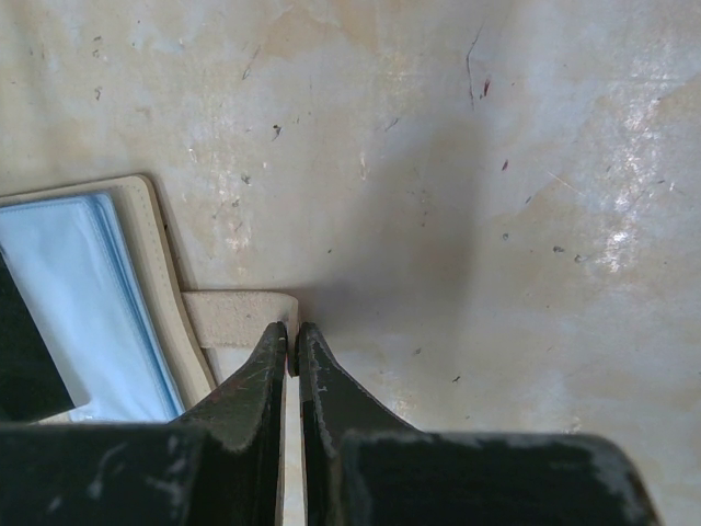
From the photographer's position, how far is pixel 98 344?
170 mm

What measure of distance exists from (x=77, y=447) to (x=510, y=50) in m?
0.112

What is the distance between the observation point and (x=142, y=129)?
0.140 meters

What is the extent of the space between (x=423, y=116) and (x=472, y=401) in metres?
0.084

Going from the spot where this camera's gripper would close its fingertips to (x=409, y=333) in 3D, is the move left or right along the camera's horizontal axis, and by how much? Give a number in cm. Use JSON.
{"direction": "right", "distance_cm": 3.4}

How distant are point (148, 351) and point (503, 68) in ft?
0.468

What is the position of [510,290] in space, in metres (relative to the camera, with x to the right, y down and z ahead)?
(0.042, 0.007, 0.129)

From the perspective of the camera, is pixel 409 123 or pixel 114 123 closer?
pixel 409 123

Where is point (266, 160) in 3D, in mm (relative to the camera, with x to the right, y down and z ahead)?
(-24, -29, 134)

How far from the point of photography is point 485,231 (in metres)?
0.125

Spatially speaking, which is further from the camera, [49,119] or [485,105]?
[49,119]

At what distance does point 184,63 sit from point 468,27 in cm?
7.6

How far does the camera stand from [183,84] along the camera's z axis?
0.131 metres

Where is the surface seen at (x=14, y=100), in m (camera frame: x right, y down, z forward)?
(-0.113, -0.055, 0.149)

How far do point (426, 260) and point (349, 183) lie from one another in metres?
0.030

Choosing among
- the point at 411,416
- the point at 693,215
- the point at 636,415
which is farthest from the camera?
the point at 411,416

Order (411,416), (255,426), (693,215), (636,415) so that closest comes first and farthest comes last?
(255,426) → (693,215) → (636,415) → (411,416)

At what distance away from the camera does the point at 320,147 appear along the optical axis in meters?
0.128

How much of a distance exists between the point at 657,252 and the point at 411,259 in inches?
2.26

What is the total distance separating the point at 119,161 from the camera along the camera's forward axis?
0.482ft

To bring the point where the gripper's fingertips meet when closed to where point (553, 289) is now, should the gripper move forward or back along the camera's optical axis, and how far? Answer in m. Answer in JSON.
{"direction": "back", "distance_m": 0.022}

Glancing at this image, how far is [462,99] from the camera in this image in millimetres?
115

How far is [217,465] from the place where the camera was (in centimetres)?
3.8

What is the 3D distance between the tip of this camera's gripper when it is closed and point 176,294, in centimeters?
4.3

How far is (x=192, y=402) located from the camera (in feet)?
0.571

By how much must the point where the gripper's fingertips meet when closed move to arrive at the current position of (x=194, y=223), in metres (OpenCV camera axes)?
(-0.033, -0.034, 0.000)

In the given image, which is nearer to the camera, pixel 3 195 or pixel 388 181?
pixel 388 181
